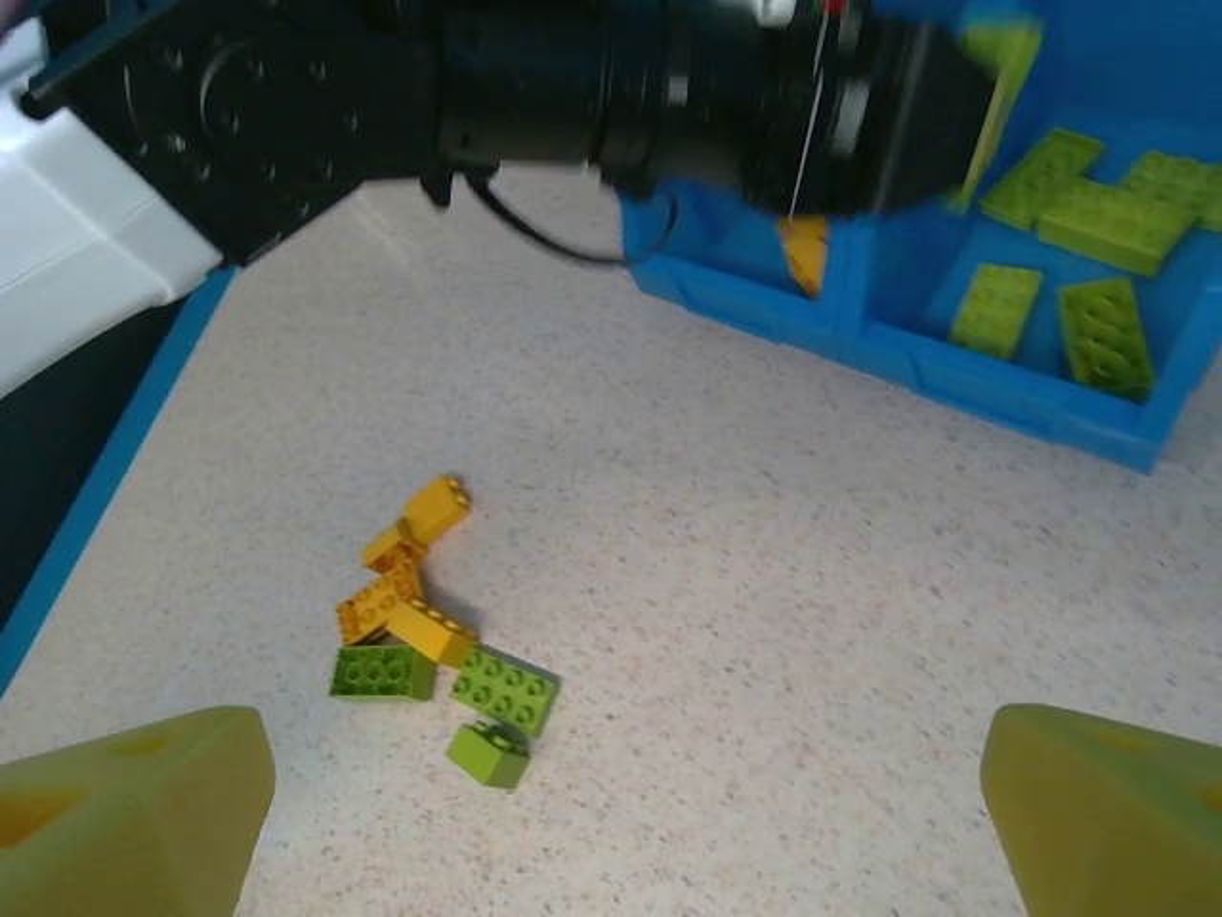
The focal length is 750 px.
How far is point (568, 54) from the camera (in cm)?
20.9
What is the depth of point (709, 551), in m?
0.425
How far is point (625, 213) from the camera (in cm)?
45.2
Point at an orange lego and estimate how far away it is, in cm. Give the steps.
Location: (440, 639)
Opposite edges: (391, 608), (466, 655)
Apparent span = √((466 − 391)² + (655 − 608)²) = 89 px
True span ≈ 5.5 cm
Depth = focal length × true span / apparent span = 750 × 5.5 / 89 = 46.3 cm
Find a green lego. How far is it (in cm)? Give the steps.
Location: (493, 686)
Opposite edges: (493, 717), (517, 665)
Apparent span = √((517 − 493)² + (717 − 665)²) = 57 px
True span ≈ 3.1 cm
Depth = focal length × true span / apparent span = 750 × 3.1 / 57 = 40.8 cm
